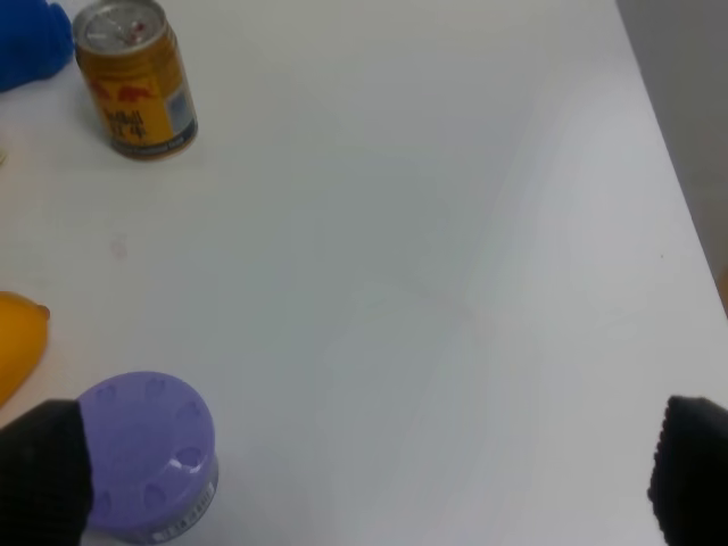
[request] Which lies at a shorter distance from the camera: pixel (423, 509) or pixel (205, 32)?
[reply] Pixel (423, 509).
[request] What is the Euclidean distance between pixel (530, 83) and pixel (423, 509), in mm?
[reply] 351 mm.
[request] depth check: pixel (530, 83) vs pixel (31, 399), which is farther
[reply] Pixel (530, 83).
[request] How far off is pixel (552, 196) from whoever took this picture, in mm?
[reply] 479 mm.
